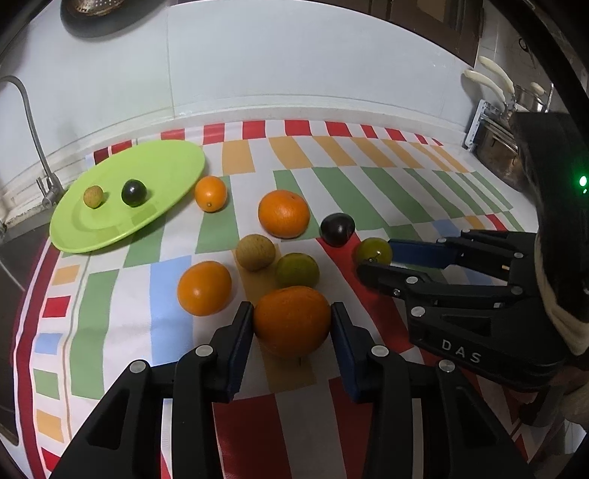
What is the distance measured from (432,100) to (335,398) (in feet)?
1.940

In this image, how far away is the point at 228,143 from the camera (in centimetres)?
31.7

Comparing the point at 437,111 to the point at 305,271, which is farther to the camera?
the point at 437,111

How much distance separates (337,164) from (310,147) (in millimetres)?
58

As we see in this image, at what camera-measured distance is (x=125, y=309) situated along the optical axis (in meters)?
0.128

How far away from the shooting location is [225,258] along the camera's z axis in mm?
169

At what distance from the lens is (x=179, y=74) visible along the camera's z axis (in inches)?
10.05

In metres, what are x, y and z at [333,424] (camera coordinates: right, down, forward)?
(0.022, 0.101, 0.095)

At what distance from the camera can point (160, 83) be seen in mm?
254

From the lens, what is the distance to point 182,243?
0.176m

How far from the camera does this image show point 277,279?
0.504ft

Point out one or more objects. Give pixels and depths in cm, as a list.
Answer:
- orange (292,320): 9.7 cm
- green plate (158,159): 26.1 cm

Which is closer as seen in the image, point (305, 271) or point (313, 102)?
point (305, 271)

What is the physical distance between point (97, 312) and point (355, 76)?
49.1 cm

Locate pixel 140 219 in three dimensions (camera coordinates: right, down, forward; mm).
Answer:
(-136, -20, 172)

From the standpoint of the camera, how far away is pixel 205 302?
0.122m

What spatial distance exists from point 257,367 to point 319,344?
0.141 ft

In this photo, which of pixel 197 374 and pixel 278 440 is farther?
pixel 278 440
